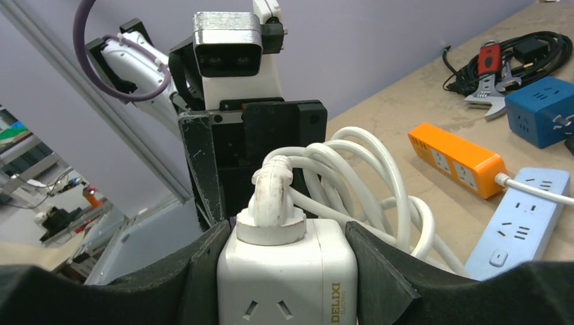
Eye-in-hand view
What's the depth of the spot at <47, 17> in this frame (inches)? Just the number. 24
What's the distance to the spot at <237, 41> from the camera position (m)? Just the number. 0.17
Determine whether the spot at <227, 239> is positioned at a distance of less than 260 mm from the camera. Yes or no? yes
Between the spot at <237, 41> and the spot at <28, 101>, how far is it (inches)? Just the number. 32
